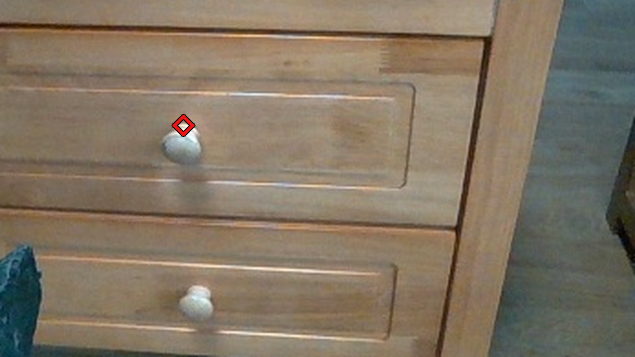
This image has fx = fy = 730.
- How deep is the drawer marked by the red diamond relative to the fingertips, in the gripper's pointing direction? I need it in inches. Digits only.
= 12.8
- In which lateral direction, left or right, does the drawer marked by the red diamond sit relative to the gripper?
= left
